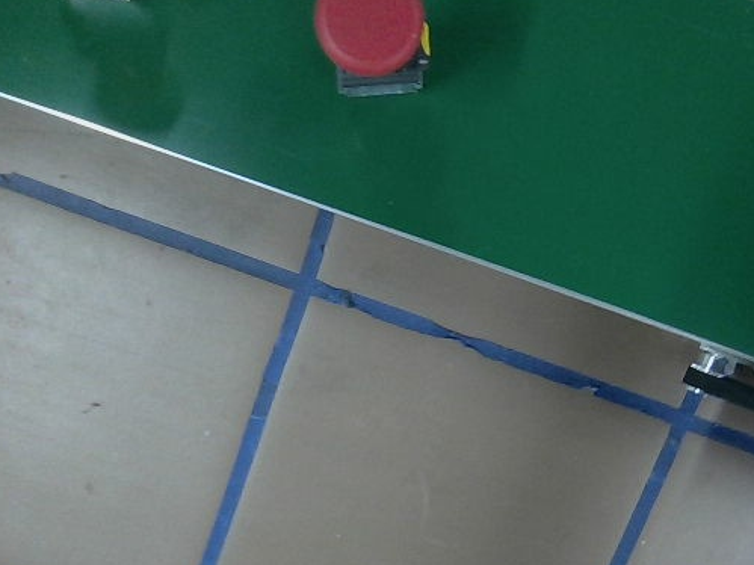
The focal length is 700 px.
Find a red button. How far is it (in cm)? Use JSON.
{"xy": [367, 17], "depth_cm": 26.3}
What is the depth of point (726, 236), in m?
0.329
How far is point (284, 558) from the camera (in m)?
0.436
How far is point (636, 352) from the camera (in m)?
0.414
